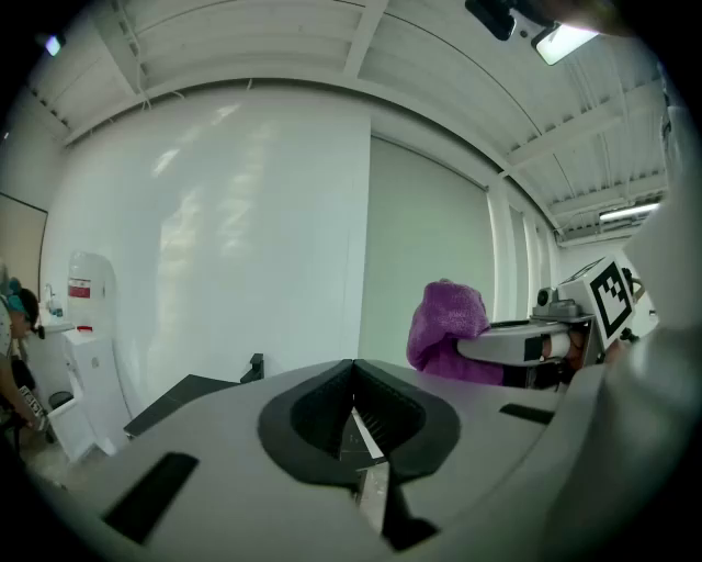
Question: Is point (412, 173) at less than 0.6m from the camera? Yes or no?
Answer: No

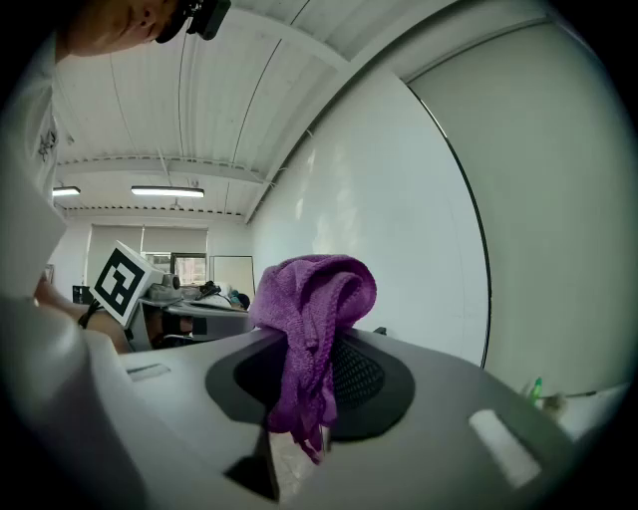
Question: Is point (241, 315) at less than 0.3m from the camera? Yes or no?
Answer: Yes

